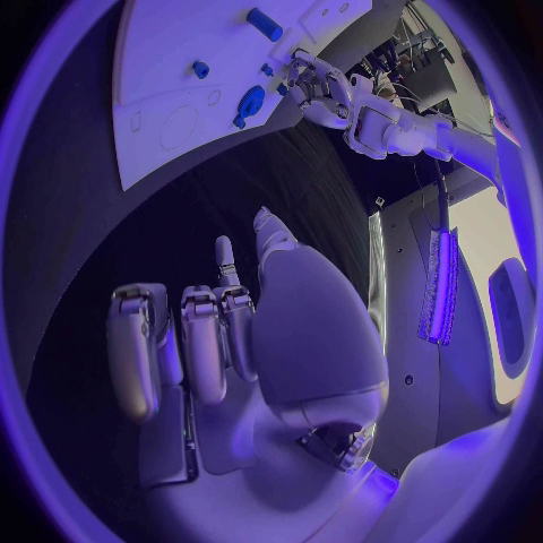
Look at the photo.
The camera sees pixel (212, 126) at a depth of 8 inches.
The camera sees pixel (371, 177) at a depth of 83 inches.
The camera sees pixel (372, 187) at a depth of 86 inches.
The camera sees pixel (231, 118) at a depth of 9 inches.
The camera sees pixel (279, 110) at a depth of 14 inches.
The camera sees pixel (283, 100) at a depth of 13 inches.
